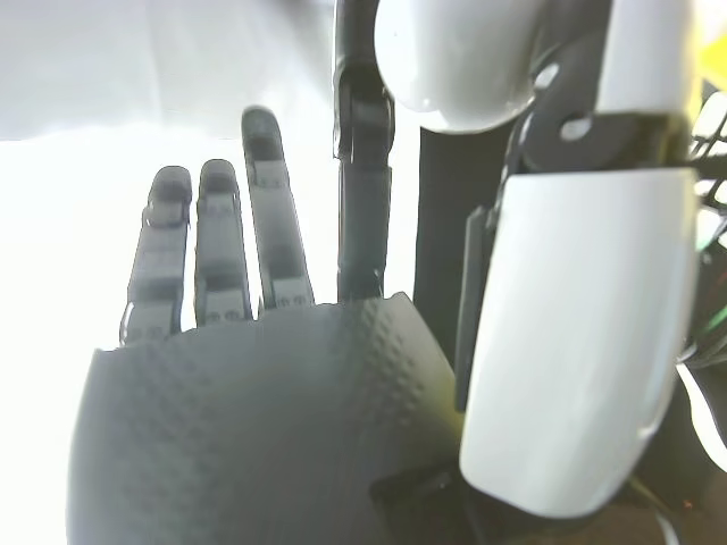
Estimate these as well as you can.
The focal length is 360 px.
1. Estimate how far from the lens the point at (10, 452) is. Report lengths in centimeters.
25.0 centimeters
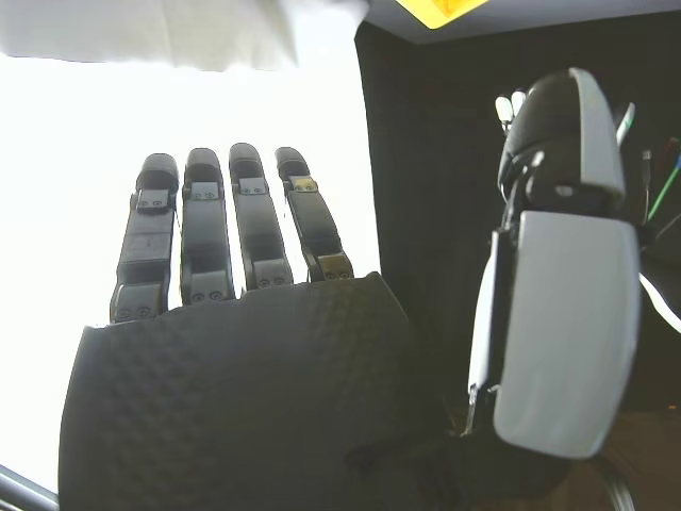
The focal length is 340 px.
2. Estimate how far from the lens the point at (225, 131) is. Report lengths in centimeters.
45.6 centimeters
